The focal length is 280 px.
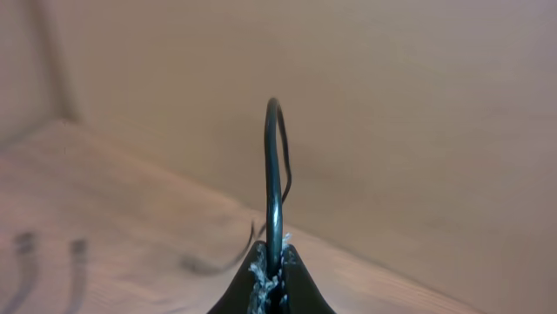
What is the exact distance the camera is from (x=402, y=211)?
52.7 cm

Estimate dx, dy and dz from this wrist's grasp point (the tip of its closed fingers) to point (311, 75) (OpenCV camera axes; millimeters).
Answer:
(48, -156, 327)

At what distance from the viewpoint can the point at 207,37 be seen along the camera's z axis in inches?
17.29

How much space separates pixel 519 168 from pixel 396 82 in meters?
0.220

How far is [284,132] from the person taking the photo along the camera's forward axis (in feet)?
1.655

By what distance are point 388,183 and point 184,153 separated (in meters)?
0.430

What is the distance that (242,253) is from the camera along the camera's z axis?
589mm

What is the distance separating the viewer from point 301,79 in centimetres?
43.1

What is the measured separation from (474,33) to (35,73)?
812 millimetres

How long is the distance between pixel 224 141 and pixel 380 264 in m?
0.448

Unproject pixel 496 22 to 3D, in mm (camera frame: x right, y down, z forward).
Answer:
(240, -150, 309)

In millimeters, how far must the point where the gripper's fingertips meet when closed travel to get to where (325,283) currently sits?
555

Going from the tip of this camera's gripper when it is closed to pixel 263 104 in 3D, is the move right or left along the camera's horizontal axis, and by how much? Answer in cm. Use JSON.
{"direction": "left", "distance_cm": 2.7}

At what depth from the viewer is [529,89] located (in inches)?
13.33

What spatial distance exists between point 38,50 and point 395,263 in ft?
2.916

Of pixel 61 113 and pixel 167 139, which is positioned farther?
pixel 61 113

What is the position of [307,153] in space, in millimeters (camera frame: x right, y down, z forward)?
(51, -7, 518)

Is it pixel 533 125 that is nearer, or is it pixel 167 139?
pixel 533 125

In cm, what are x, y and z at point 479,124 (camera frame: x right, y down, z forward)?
(27.4, -4.6, 38.3)

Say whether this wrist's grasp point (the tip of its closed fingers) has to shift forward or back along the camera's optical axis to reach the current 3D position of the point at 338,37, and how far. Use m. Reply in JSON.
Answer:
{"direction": "forward", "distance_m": 0.281}

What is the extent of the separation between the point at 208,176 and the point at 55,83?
0.405 metres

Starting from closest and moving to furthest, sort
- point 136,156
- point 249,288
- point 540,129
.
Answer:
point 249,288
point 540,129
point 136,156

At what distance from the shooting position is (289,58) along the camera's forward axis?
41.7 centimetres

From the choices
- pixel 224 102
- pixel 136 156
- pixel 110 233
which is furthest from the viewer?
pixel 136 156

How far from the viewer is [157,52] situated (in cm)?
48.9

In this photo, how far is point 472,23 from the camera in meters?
0.317
